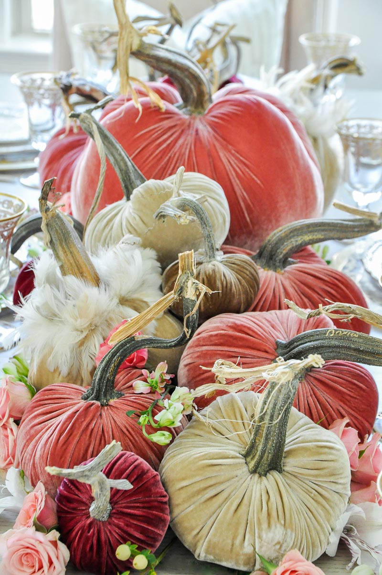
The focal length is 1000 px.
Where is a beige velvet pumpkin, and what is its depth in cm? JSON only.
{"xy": [161, 230], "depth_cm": 93.8}
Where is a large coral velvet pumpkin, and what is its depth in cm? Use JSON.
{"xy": [213, 149], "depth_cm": 111.7}
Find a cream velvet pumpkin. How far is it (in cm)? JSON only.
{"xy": [247, 496], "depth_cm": 72.8}
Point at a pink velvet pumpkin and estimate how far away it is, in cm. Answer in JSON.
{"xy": [83, 428], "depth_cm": 77.8}
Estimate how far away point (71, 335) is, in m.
0.86
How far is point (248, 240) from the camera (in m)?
1.12
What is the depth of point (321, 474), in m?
0.74
